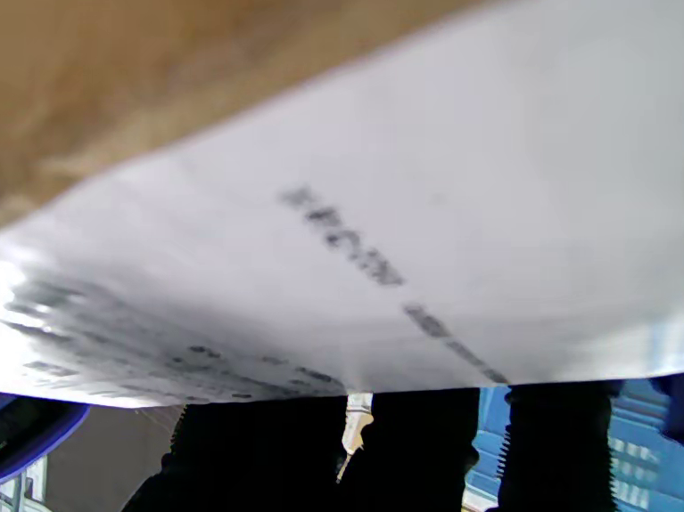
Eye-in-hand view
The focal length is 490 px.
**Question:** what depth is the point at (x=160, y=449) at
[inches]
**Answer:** 30.5

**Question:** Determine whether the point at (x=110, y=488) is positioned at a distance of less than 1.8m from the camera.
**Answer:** Yes.

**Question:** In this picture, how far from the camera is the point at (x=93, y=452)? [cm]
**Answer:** 87.8

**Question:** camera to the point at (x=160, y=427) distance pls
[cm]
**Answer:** 78.5

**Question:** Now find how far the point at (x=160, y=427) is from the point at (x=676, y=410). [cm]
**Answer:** 75.7

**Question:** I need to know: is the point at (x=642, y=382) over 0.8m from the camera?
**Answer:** No.

